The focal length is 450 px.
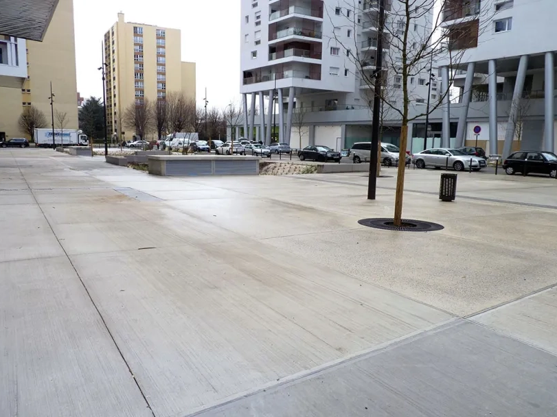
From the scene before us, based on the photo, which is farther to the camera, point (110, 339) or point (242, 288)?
point (242, 288)

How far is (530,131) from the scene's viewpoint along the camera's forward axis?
43.9 m

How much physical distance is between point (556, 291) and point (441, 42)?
6.11 m

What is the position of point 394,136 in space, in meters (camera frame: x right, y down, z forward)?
(15.85, -9.90, 61.34)

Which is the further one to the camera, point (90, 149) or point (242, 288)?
point (90, 149)

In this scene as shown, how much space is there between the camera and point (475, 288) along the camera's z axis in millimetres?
4876

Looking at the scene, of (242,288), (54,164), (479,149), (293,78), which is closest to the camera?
(242,288)

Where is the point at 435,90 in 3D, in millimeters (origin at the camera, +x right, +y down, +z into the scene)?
(23665, -17903, 67786)

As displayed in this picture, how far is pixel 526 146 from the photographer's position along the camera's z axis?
4489 cm

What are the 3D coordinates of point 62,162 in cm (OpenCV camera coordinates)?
(-1328, -285, 2788)

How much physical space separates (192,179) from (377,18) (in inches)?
354

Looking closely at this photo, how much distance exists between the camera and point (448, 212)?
10358 millimetres

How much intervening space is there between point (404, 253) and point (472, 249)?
44.8 inches

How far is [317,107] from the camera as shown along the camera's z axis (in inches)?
2691

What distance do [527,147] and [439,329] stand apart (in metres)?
47.9

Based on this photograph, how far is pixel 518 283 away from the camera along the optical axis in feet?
16.6

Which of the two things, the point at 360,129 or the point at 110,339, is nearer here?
the point at 110,339

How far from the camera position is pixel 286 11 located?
58.6 metres

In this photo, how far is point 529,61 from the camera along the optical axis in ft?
133

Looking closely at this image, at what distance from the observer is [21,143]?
221 feet

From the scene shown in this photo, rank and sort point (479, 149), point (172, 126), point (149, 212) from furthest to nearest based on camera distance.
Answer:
point (172, 126), point (479, 149), point (149, 212)

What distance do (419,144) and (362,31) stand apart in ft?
62.0

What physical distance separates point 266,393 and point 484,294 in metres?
2.92
